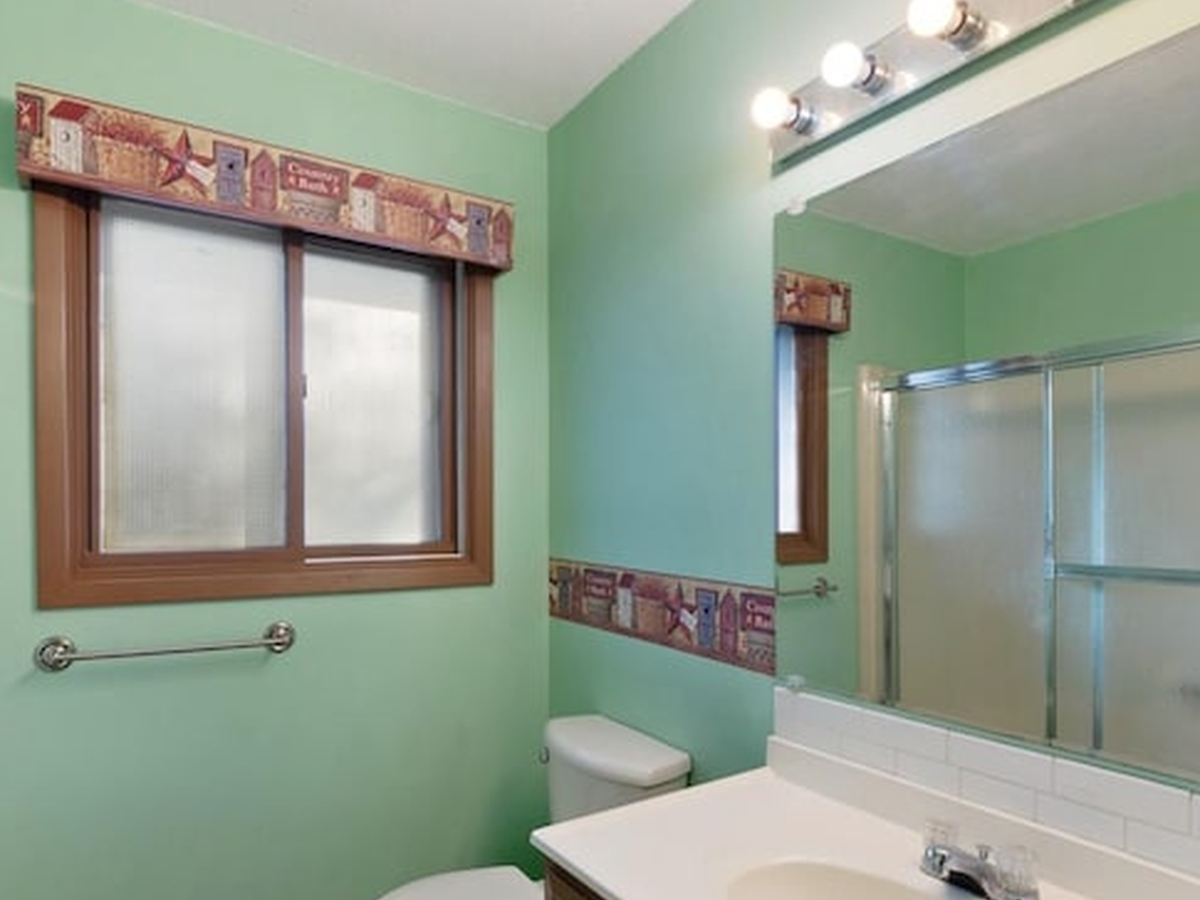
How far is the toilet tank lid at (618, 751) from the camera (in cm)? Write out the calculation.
Opposite edges: (545, 728), (691, 770)
Real size ≈ 33.6 cm
Apparent size = √((691 − 545)² + (770 − 728)²) = 152 px
Focal length ≈ 710 px
Depth = focal length × real size ÷ apparent size = 710 × 33.6 ÷ 152 = 156.9 cm
